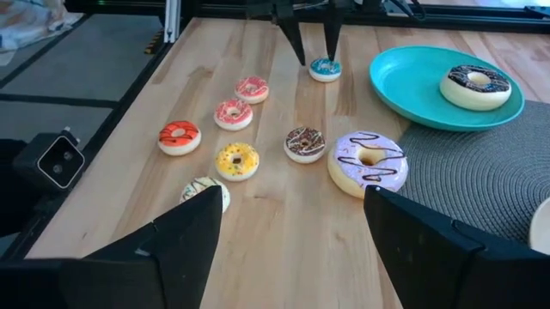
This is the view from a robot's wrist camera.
To help a person at the camera spot the yellow donut near 237,158, should I tell them it's left or right of the lilac donut near 367,159?
A: left
B: right

A

Split the photo with one vertical cut so the lilac donut near 367,159 and the yellow donut near 237,158 land in different parts: is the lilac donut near 367,159 in the right or left part?
A: right
B: left

A

